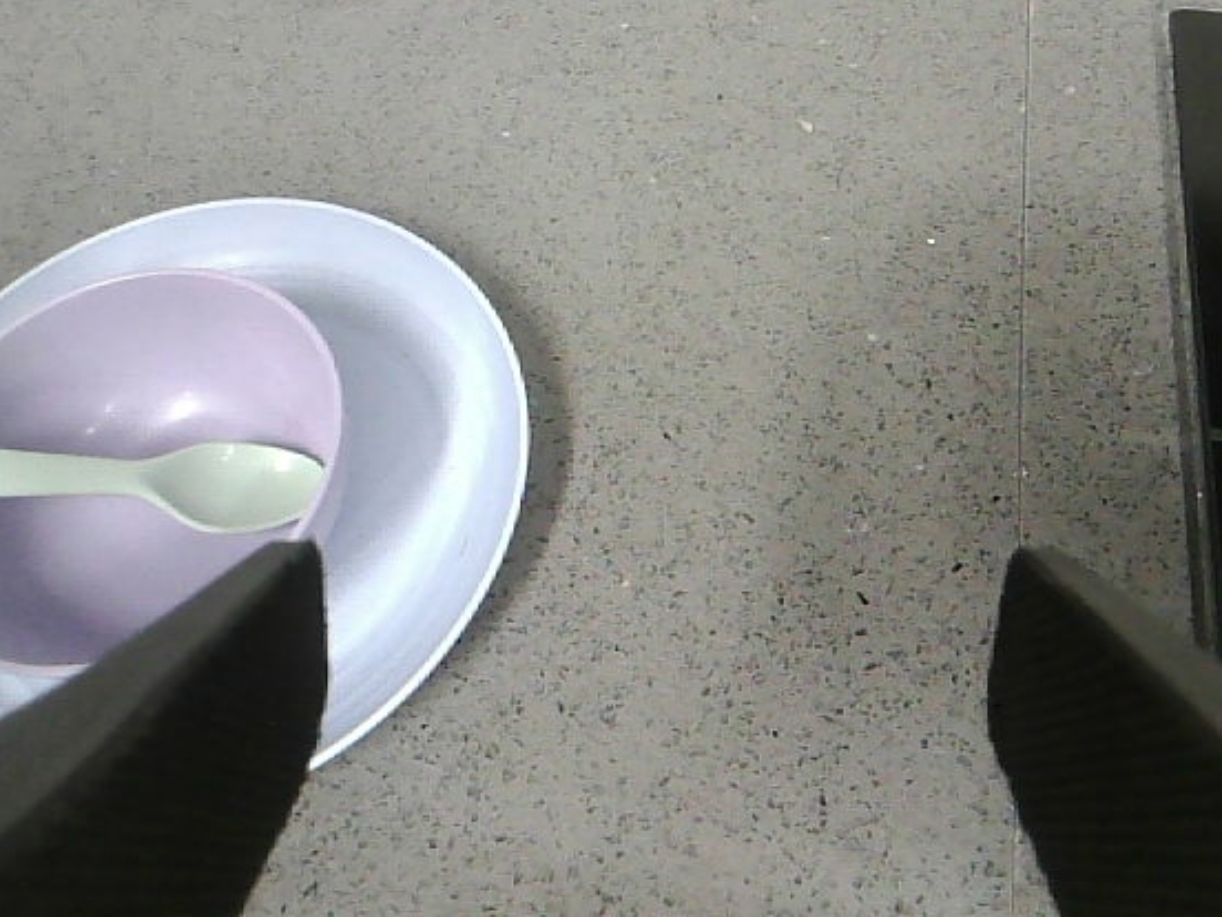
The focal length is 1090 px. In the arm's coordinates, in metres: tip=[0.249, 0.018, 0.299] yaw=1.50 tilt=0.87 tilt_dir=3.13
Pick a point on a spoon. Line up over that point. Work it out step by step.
Spoon: at (224, 486)
Going straight down, the gripper lands at: (710, 833)
Gap right in the image ≈ -0.160 m
Gap up in the image ≈ 0.104 m
Image right, in the arm's axes = (cos(yaw), sin(yaw)) = (cos(1.50), sin(1.50)) = (0.071, 0.997)
Image up, in the arm's axes = (-sin(yaw), cos(yaw)) = (-0.997, 0.071)
Move = gap right × image right + gap up × image up = -0.160 × (0.071, 0.997) + 0.104 × (-0.997, 0.071) = (-0.115, -0.152) m
New position = tip + move = (0.249, 0.018) + (-0.115, -0.152) = (0.134, -0.134) m
Length of the move = √((-0.115)² + (-0.152)²) = 0.191 m
Lined up to begin with (within 0.02 m)? 0.191 ≥ 0.02, so no
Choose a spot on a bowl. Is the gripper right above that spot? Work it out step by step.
Bowl: at (156, 362)
Going straight down, the gripper lands at: (710, 833)
Gap right in the image ≈ -0.198 m
Gap up in the image ≈ 0.155 m
Image right, in the arm's axes = (cos(yaw), sin(yaw)) = (cos(1.50), sin(1.50)) = (0.071, 0.997)
Image up, in the arm's axes = (-sin(yaw), cos(yaw)) = (-0.997, 0.071)
Move = gap right × image right + gap up × image up = -0.198 × (0.071, 0.997) + 0.155 × (-0.997, 0.071) = (-0.169, -0.186) m
New position = tip + move = (0.249, 0.018) + (-0.169, -0.186) = (0.080, -0.168) m
Length of the move = √((-0.169)² + (-0.186)²) = 0.251 m
Lined up (within 0.02 m)? 0.251 ≥ 0.02, so no
